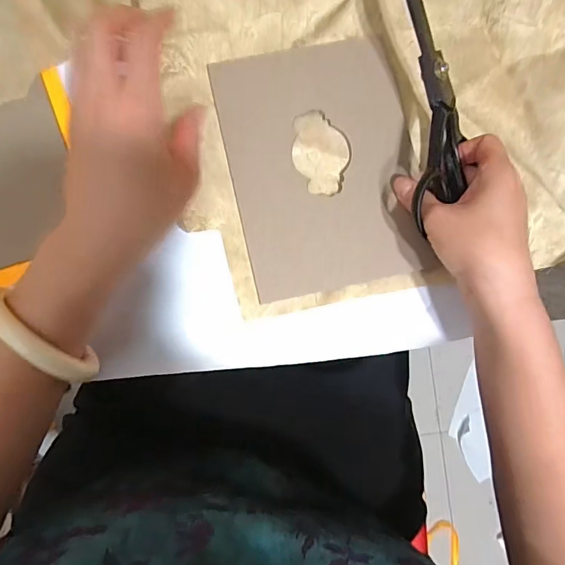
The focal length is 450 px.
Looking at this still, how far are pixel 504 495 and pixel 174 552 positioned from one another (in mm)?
247

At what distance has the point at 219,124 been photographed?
1.195 ft

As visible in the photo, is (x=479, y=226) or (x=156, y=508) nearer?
(x=156, y=508)

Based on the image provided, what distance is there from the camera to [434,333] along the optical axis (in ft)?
1.163

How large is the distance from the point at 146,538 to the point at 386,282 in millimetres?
244

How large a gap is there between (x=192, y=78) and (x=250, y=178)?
9.5 centimetres

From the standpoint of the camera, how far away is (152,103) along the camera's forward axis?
0.260m

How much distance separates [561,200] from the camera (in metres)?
0.385

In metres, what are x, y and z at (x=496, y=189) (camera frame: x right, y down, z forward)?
(0.144, -0.062, 0.299)

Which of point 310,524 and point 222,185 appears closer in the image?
point 310,524

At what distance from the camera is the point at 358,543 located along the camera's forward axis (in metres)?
0.244

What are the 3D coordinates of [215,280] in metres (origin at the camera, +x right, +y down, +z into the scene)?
(-0.052, -0.002, 0.346)

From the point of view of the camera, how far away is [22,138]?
0.347 m

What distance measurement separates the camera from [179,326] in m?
0.336

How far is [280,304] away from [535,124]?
27.3 cm

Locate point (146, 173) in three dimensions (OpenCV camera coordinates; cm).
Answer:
(-8.0, -6.4, 26.2)

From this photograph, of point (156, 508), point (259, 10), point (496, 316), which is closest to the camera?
point (156, 508)

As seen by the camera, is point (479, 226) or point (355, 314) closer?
point (479, 226)

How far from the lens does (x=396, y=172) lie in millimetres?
362

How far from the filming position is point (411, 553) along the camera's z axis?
0.804 feet

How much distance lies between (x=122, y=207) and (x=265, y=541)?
19.7 cm

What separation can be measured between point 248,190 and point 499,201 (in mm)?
183

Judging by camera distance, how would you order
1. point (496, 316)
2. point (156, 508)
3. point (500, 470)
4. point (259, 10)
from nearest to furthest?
point (156, 508), point (496, 316), point (500, 470), point (259, 10)
